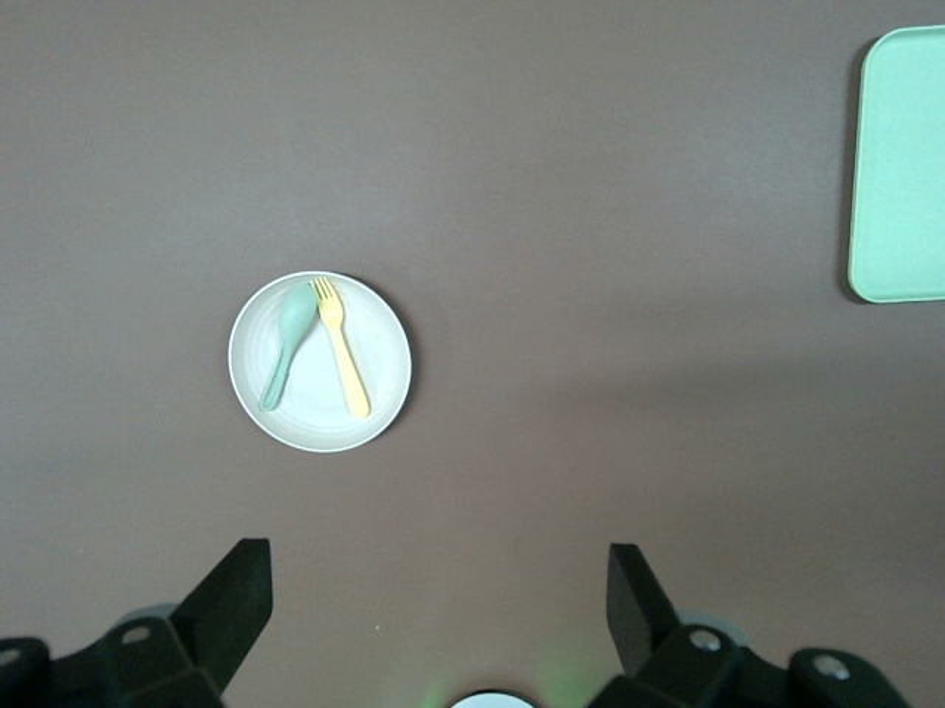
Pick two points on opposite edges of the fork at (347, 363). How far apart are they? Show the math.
Actual size: about 15.9 cm
Edges: (321, 278), (364, 416)
Size in pixels = sqrt((364 - 321)^2 + (416 - 278)^2) = 145 px
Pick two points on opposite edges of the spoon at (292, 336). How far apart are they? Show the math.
Actual size: about 14.4 cm
Edges: (277, 405), (304, 283)
Size in pixels = sqrt((304 - 277)^2 + (405 - 283)^2) = 125 px
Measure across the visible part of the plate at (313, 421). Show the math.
Actual size: about 19.9 cm
Edges: (229, 362), (411, 362)
Size in pixels = 411 - 229 = 182 px
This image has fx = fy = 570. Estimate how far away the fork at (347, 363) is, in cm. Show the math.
Distance = focal length * actual size / size in pixels = 570 * 15.9 / 145 = 62.5 cm
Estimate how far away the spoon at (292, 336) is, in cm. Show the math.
Distance = focal length * actual size / size in pixels = 570 * 14.4 / 125 = 65.7 cm
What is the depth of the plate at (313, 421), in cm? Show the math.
Distance = focal length * actual size / size in pixels = 570 * 19.9 / 182 = 62.3 cm
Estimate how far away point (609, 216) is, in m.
0.60
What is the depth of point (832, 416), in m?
0.63
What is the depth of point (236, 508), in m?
0.68
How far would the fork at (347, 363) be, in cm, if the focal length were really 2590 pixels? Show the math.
Distance = focal length * actual size / size in pixels = 2590 * 15.9 / 145 = 284.0 cm
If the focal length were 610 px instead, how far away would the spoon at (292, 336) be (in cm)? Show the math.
Distance = focal length * actual size / size in pixels = 610 * 14.4 / 125 = 70.3 cm
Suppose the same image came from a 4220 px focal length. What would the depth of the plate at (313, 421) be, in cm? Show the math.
Distance = focal length * actual size / size in pixels = 4220 * 19.9 / 182 = 461.4 cm
